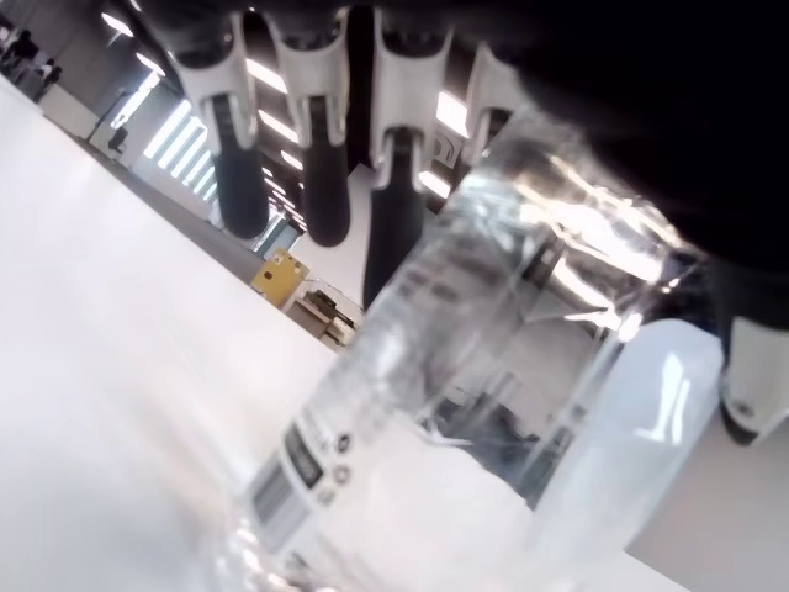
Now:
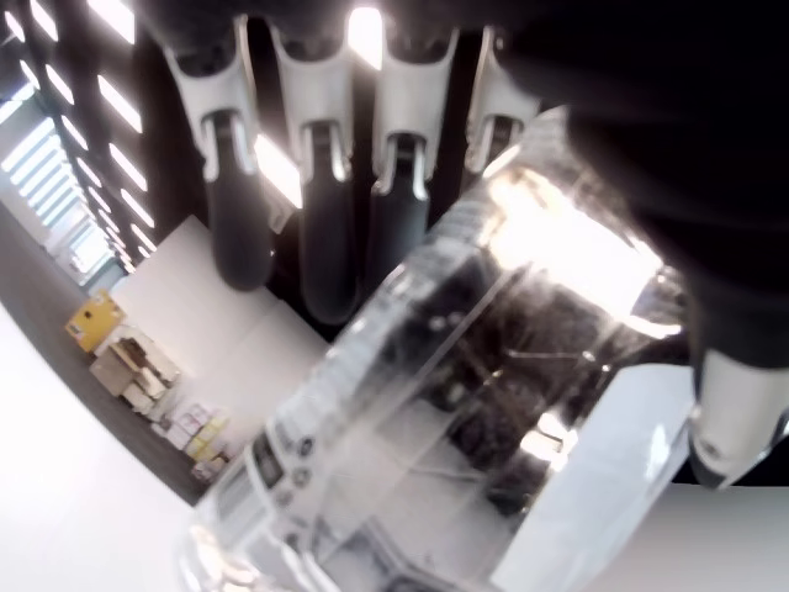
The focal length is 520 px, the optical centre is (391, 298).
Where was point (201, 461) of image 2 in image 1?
hidden
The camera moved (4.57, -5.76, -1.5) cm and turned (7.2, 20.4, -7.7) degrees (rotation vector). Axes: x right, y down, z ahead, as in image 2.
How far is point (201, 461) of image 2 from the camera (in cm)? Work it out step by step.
Match in image 1: hidden, so can't triangulate
Depth ~ 409.2 cm
